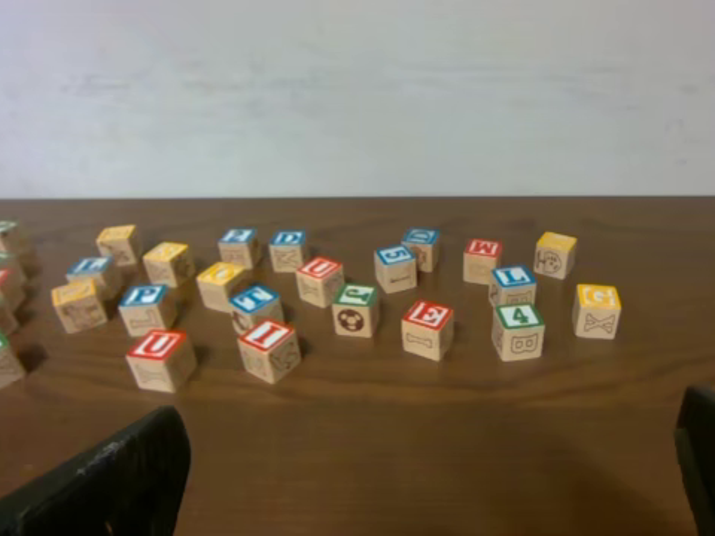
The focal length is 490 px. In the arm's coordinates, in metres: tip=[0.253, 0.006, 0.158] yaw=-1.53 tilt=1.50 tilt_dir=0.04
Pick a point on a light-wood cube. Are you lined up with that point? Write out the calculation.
Light-wood cube: pixel (161, 358)
Where the gripper would land if it went straight down: below the picture
Error right in the picture ~ -0.177 m
Error up in the picture ~ 0.185 m
Picture right, in the arm's axes = (cos(yaw), sin(yaw)) = (cos(-1.53), sin(-1.53)) = (0.041, -0.999)
Picture up, in the arm's axes = (-sin(yaw), cos(yaw)) = (0.999, 0.041)
Move = error right * picture right + error up * picture up = -0.177 * (0.041, -0.999) + 0.185 * (0.999, 0.041) = (0.178, 0.184) m
New position = tip + move = (0.253, 0.006) + (0.178, 0.184) = (0.431, 0.190) m
Distance to move = sqrt(0.178**2 + 0.184**2) = 0.256 m
Lined up (within 0.02 m)? 0.256 >= 0.02, so no
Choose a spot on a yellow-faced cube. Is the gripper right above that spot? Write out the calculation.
Yellow-faced cube: pixel (167, 261)
Where the gripper would land if it went straight down: below the picture
Error right in the picture ~ -0.232 m
Error up in the picture ~ 0.316 m
Picture right, in the arm's axes = (cos(yaw), sin(yaw)) = (cos(-1.53), sin(-1.53)) = (0.041, -0.999)
Picture up, in the arm's axes = (-sin(yaw), cos(yaw)) = (0.999, 0.041)
Move = error right * picture right + error up * picture up = -0.232 * (0.041, -0.999) + 0.316 * (0.999, 0.041) = (0.306, 0.245) m
New position = tip + move = (0.253, 0.006) + (0.306, 0.245) = (0.559, 0.251) m
Distance to move = sqrt(0.306**2 + 0.245**2) = 0.392 m
Lined up (within 0.02 m)? 0.392 >= 0.02, so no
